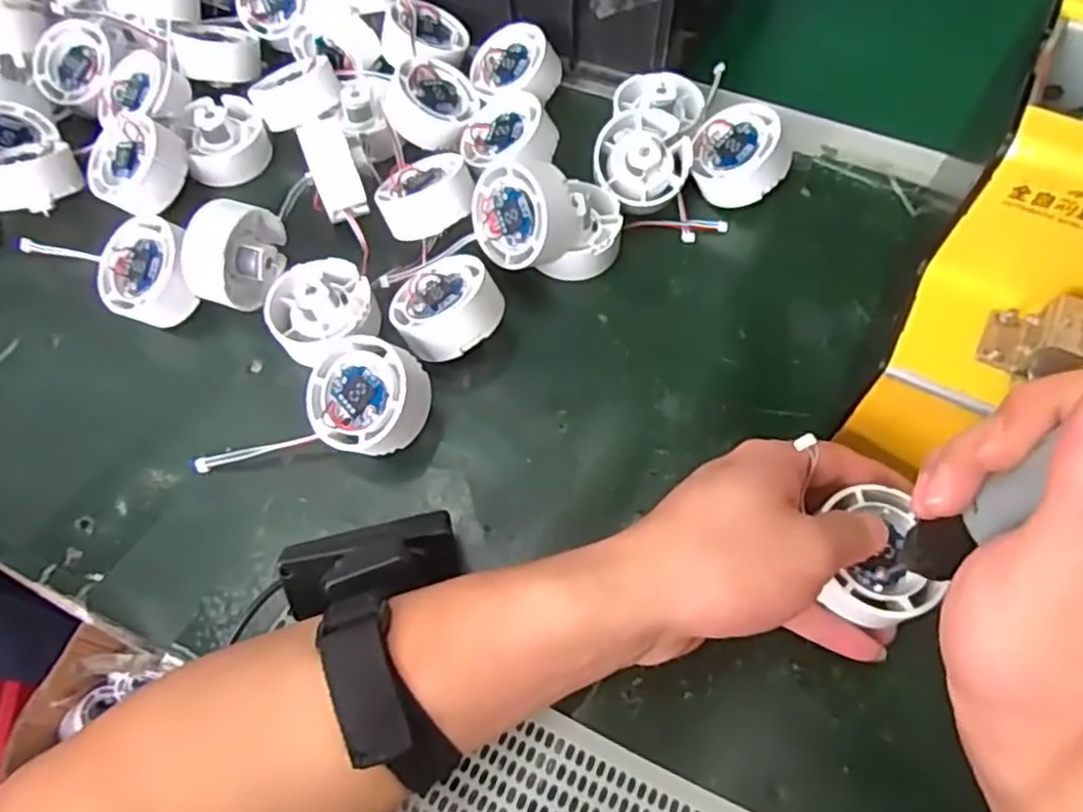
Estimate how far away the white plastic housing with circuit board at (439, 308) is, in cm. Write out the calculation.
Opposite edges: (403, 340), (492, 278)
True size ≈ 5.6 cm
Apparent size = √((492 - 403)² + (340 - 278)²) = 108 px
Focal length ≈ 720 px
Distance = focal length · true size / apparent size = 720 · 5.6 / 108 = 37.3 cm
